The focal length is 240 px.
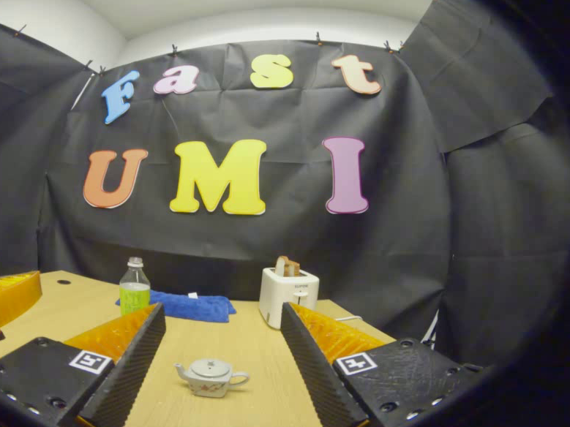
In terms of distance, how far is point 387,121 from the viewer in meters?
0.854

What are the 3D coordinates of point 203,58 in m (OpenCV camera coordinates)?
(-0.385, -0.967, 0.953)

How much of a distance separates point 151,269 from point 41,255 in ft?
2.251

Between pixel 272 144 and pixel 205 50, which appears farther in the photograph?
pixel 205 50

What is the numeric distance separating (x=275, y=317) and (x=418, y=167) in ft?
2.644

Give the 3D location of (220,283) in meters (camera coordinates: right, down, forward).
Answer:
(-0.218, 0.286, 0.775)

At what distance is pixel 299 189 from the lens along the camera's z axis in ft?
2.685

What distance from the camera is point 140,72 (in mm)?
920

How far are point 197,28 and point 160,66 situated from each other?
1306mm

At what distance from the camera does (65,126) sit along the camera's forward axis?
0.772m

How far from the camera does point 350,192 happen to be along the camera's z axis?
806 mm

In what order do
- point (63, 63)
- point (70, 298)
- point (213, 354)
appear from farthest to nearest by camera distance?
point (63, 63)
point (70, 298)
point (213, 354)

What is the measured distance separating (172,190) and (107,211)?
1.044 ft

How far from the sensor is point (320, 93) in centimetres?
91.2

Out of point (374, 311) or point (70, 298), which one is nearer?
point (70, 298)

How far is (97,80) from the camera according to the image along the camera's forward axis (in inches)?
34.19

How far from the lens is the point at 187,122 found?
0.859 metres

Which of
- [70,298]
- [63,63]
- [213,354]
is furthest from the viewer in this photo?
[63,63]

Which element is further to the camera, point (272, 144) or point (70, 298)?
point (272, 144)

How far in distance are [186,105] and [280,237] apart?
2.523ft

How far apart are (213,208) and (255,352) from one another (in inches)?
22.25

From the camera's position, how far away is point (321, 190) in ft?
2.671

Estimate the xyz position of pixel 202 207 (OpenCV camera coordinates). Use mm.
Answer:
(-297, -25, 803)
